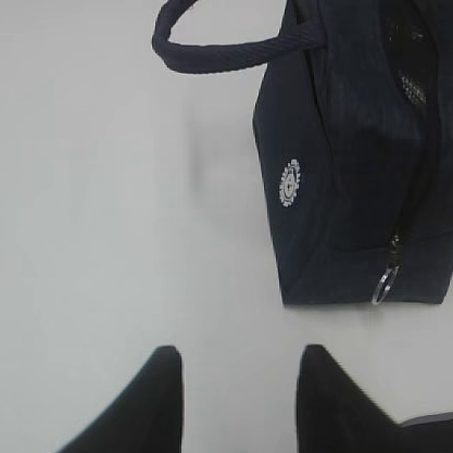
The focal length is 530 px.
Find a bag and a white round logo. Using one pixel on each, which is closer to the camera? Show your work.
Bag: pixel (389, 116), depth ≈ 28.4 cm
White round logo: pixel (292, 174), depth ≈ 38.6 cm
Comparison: 28.4 < 38.6
Closer to the camera: bag
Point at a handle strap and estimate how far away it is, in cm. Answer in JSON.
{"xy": [181, 59], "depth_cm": 33.3}
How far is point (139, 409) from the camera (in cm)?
8.9
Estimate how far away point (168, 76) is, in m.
0.581
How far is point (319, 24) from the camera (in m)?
0.303
